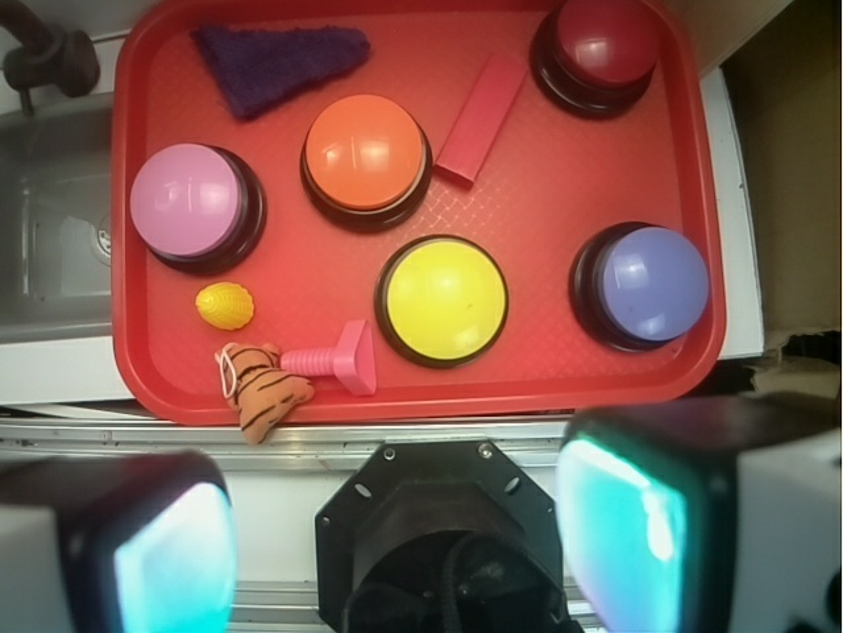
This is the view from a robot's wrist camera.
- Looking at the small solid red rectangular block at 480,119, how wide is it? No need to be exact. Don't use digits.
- Three centimetres.
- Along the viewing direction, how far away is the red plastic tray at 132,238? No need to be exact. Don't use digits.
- Twenty-nine centimetres.
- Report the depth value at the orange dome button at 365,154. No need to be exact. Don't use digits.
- Twenty-seven centimetres.
